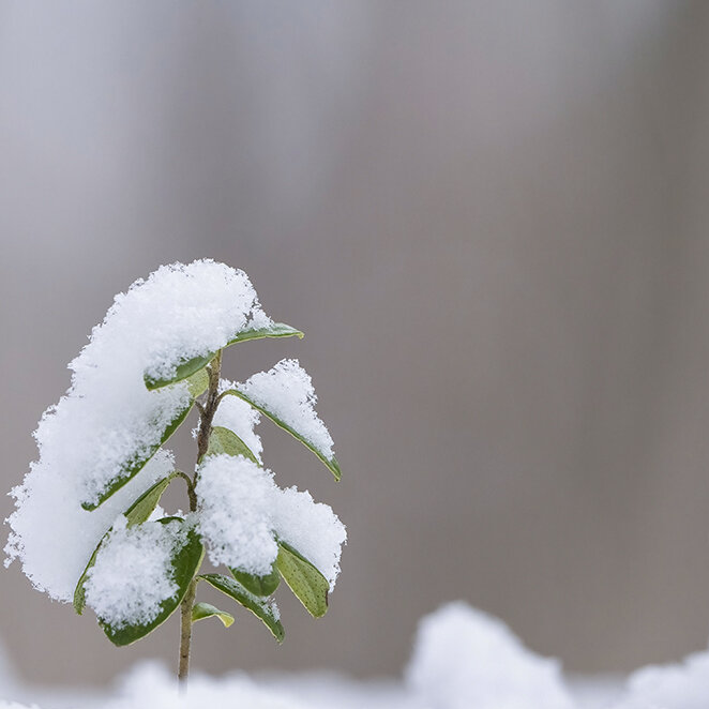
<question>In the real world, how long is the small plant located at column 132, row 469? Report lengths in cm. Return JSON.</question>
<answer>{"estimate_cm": 9.6}</answer>
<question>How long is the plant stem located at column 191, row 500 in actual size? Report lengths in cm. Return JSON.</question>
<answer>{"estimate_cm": 8.3}</answer>
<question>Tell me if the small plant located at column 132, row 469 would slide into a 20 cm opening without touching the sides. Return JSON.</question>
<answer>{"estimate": true}</answer>
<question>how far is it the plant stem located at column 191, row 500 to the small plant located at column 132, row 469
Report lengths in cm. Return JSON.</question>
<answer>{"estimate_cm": 3.0}</answer>
